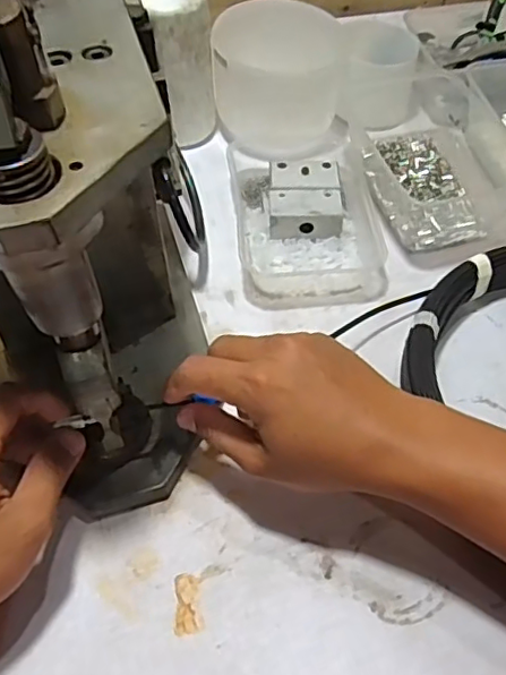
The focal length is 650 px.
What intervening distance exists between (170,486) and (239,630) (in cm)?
10.0

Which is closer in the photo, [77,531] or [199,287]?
[77,531]

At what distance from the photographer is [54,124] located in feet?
0.961

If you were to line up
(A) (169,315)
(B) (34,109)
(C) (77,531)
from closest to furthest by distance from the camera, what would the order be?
1. (B) (34,109)
2. (C) (77,531)
3. (A) (169,315)

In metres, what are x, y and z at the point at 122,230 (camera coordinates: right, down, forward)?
(-0.082, -0.068, 0.421)

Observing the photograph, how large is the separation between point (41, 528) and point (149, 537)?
82mm

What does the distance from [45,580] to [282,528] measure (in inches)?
5.56

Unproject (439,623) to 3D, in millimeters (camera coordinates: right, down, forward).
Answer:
(107, 164, 363)

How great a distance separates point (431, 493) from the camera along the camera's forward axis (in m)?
0.323

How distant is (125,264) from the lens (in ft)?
1.448

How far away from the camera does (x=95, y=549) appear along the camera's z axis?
0.403 m

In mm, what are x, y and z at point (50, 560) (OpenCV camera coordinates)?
(-119, 132, 400)

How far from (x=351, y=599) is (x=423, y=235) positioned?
31.3cm

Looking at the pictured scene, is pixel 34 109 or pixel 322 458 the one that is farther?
pixel 322 458

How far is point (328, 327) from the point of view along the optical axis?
50.7 cm

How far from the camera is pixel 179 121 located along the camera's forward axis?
60.1 centimetres

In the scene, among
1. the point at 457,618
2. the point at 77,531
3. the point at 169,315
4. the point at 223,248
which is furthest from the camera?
the point at 223,248

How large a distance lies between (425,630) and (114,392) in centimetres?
22.0

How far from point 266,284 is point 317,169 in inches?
4.83

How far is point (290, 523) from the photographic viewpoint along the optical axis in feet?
1.334

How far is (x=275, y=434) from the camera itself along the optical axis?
0.340m

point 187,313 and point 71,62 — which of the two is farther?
point 187,313

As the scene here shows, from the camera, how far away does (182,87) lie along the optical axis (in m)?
0.582
